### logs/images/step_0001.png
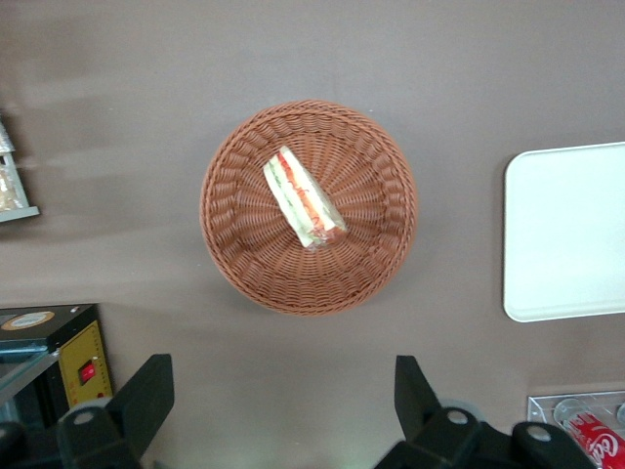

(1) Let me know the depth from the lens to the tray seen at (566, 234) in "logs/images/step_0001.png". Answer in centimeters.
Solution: 57.3 cm
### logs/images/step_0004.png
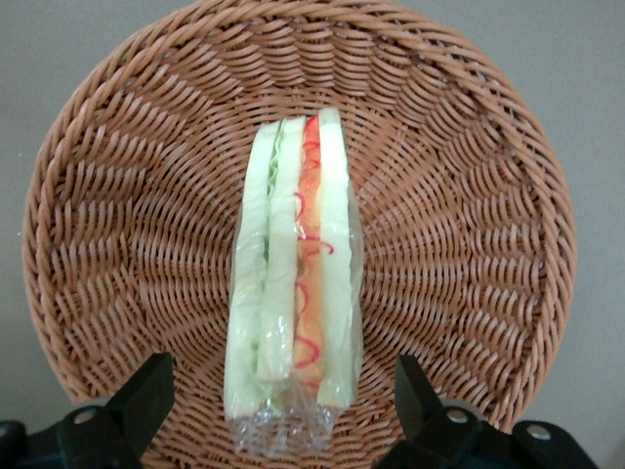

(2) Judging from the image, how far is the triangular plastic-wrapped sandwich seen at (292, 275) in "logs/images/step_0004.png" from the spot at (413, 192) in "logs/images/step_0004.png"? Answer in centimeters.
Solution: 11.6 cm
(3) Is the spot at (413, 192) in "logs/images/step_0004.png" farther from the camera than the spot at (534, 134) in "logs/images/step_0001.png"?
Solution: No
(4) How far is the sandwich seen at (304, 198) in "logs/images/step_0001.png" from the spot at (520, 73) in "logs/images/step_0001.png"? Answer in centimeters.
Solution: 35.6 cm
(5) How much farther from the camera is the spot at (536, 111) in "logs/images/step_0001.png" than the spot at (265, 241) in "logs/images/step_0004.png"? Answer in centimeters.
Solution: 38.3 cm
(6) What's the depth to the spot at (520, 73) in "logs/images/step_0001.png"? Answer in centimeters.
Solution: 52.5 cm
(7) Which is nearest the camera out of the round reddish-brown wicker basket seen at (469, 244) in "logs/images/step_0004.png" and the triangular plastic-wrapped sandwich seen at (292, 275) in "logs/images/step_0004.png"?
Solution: The triangular plastic-wrapped sandwich
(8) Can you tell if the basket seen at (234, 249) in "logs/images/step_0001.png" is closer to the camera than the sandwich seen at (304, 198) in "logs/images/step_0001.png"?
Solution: No
